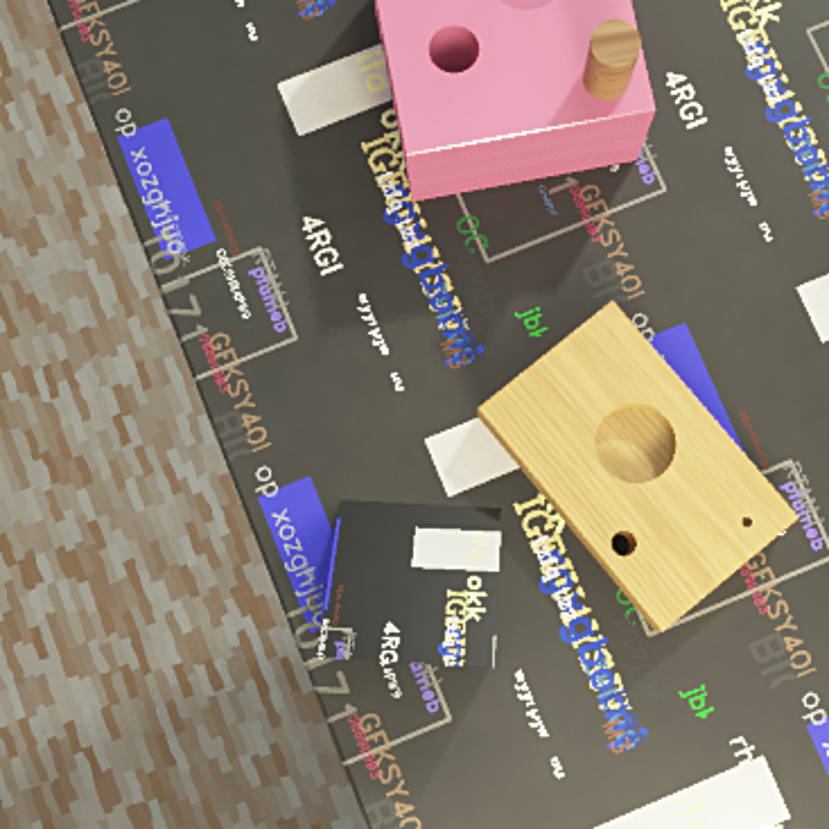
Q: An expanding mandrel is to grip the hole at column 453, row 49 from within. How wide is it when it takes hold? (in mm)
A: 19 mm.
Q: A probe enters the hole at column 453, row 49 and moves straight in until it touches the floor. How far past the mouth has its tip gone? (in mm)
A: 28 mm.
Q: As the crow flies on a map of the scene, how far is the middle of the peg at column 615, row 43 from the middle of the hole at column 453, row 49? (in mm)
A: 59 mm.
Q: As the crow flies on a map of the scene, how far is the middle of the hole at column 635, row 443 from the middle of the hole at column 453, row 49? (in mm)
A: 163 mm.
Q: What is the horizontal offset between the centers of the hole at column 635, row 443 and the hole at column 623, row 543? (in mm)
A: 39 mm.
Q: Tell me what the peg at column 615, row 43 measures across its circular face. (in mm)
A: 18 mm.
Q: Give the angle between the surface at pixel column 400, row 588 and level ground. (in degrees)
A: 28°.
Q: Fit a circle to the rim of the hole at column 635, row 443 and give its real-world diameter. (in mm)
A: 31 mm.
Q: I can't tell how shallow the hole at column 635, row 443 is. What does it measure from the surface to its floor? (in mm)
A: 9 mm.
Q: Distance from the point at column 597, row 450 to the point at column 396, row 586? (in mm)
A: 96 mm.
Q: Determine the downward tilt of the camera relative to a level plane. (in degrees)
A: 79°.
